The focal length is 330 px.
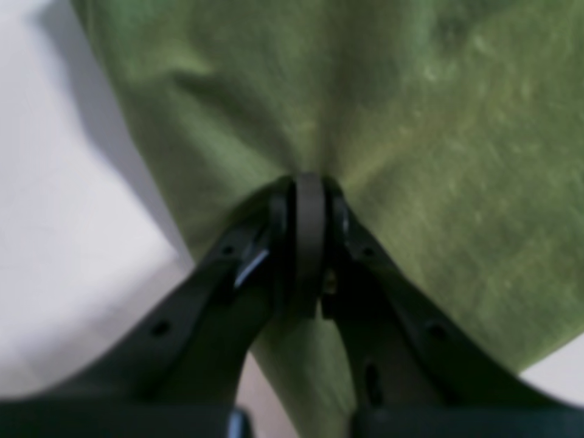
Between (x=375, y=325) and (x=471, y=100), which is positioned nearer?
(x=375, y=325)

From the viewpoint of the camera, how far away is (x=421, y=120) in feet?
0.39

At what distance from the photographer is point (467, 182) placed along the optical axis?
0.12 m

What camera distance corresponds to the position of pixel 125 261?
11.9 cm

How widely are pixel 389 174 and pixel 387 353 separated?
7.0cm

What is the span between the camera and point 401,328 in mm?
63

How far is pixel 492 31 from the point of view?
4.84 inches

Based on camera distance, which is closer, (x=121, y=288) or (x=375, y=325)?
(x=375, y=325)

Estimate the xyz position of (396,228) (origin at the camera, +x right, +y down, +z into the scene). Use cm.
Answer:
(3.9, 0.4, 12.1)

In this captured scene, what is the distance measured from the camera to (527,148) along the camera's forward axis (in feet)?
0.41

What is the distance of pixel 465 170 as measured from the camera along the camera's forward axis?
4.85 inches

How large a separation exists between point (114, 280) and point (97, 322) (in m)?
0.02

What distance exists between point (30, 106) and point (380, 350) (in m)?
0.14

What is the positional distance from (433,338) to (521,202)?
9.0 cm

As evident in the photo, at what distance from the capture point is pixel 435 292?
0.12 metres

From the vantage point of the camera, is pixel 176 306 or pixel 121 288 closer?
pixel 176 306

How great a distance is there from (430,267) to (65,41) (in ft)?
0.51

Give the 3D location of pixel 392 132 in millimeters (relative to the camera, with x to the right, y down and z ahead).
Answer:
(37, -31, 119)

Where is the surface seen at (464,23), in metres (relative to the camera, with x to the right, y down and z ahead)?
(0.065, -0.074, 0.123)

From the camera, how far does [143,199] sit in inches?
4.66

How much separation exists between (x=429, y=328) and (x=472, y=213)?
7.5 centimetres
